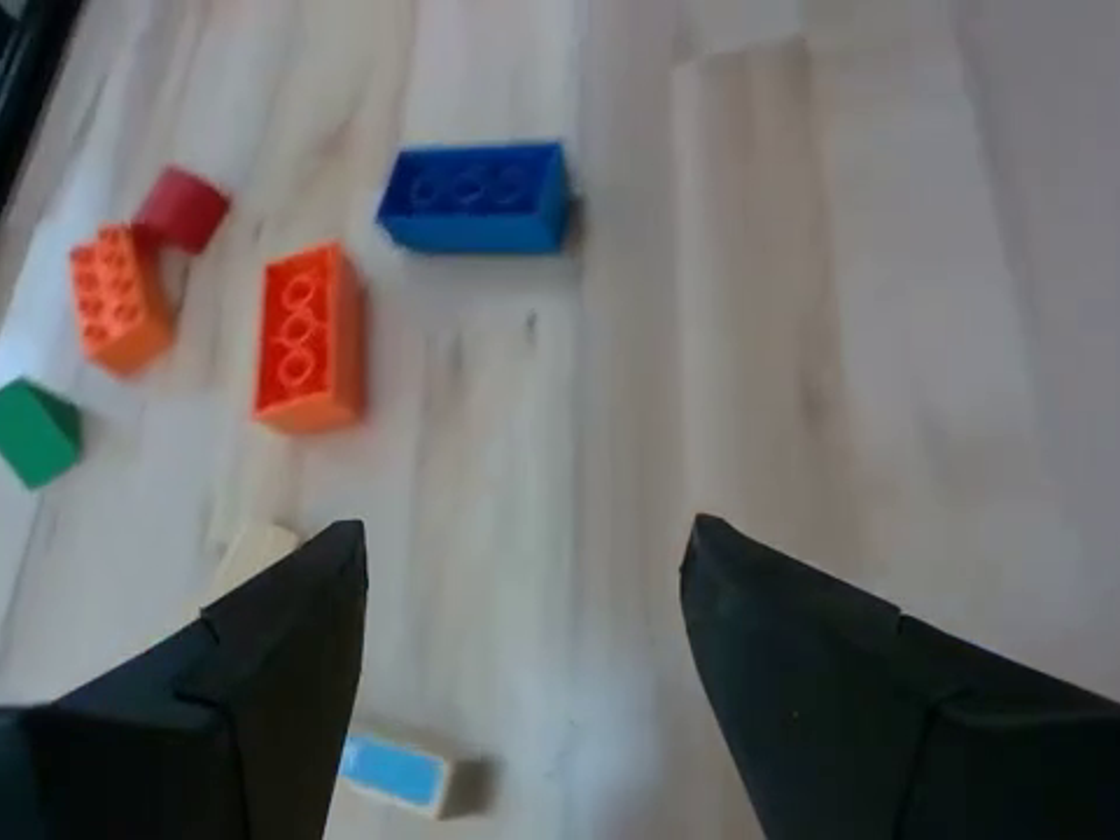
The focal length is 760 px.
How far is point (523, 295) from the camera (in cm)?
26.2
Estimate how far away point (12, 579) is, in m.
0.304
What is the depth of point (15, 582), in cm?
30.3
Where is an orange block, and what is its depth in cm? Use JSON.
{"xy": [120, 299], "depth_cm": 31.6}
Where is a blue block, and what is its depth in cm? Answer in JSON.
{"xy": [472, 197], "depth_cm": 26.0}
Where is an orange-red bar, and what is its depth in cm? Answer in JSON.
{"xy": [309, 339], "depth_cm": 26.3}
